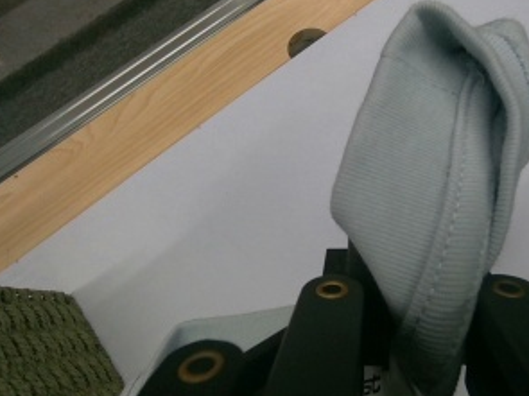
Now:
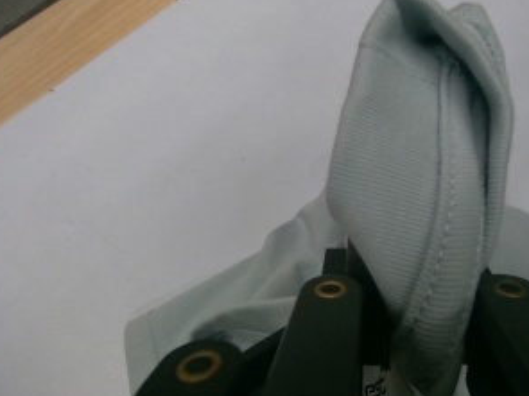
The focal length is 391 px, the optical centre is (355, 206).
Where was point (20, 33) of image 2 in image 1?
[169, 72]
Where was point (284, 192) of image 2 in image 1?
hidden
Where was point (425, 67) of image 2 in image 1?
moved
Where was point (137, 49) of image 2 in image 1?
[262, 98]
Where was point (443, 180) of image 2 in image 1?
moved
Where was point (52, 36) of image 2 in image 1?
[192, 77]
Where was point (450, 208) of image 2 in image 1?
moved
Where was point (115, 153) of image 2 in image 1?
[245, 181]
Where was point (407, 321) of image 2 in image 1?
on the gripper
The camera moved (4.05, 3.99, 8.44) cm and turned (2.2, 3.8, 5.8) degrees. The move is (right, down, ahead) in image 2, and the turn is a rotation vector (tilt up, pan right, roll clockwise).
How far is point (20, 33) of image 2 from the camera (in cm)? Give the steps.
In image 1: (169, 72)
Lens distortion: small
Without the rotation = (169, 72) rotated by (-2.2, -3.8, -5.8) degrees = (126, 105)
Shift in x = 126 - 20 = 106 px
Pixels from centre = 126 - 355 = -229 px
Depth = (focal length * move right - pixels from centre * move ahead) / shift = (391 * 4.05 - (-229) * 8.44) / 106 = (1583.55 - (-1932.76)) / 106 = 3516.31 / 106 = 33.2 cm
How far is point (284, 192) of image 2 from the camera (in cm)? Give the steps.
In image 1: hidden, so can't triangulate
Depth ~ 26.0 cm
